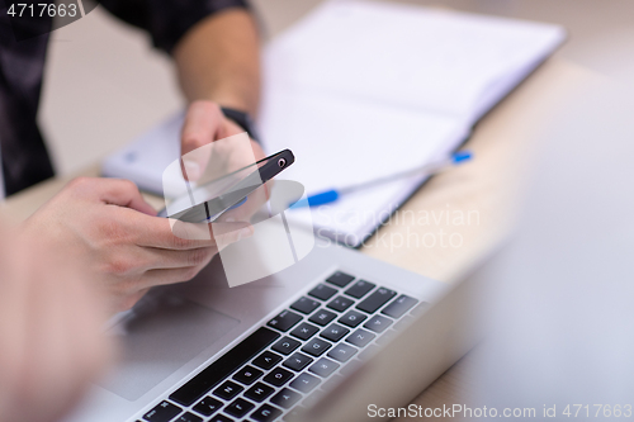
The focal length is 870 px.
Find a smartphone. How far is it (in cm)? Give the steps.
Position in the image: (226, 190)
Endpoints: (159, 216), (293, 156)
Size in the image = √((293 - 159)² + (216 - 156)²) = 147 px
Real size ≈ 9.7 cm
Depth = focal length · real size / size in the image = 870 · 9.7 / 147 = 57.4 cm
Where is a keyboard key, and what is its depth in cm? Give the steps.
Position in the image: (223, 366)
Endpoints: (176, 402), (273, 331)
Size in the image = √((273 - 176)² + (402 - 331)²) = 120 px
Real size ≈ 7.8 cm
Depth = focal length · real size / size in the image = 870 · 7.8 / 120 = 56.5 cm
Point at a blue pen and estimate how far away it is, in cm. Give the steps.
Position in the image: (382, 180)
Endpoints: (291, 207), (472, 155)
Size in the image = √((472 - 291)² + (207 - 155)²) = 188 px
Real size ≈ 15.9 cm
Depth = focal length · real size / size in the image = 870 · 15.9 / 188 = 73.6 cm
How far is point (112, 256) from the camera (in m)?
0.593
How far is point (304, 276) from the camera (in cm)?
64.5
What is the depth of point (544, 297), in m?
0.510
